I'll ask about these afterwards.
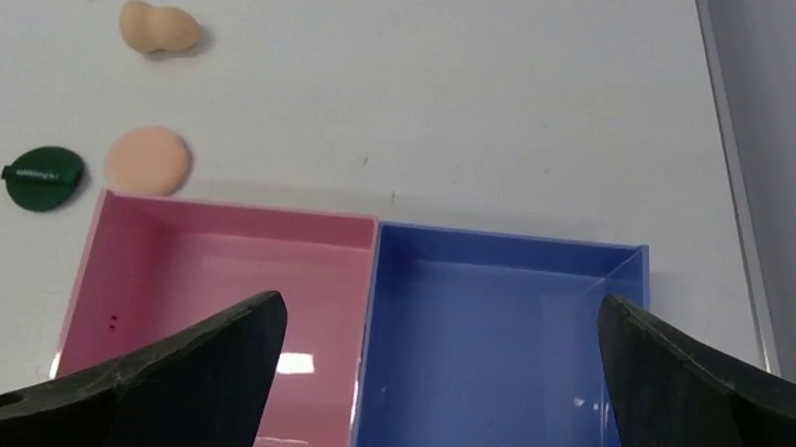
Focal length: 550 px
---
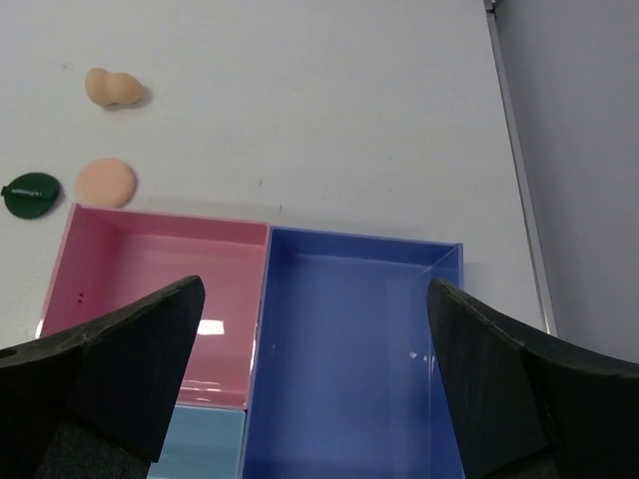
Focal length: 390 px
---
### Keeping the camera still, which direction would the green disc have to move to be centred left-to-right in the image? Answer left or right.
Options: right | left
right

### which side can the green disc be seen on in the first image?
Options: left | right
left

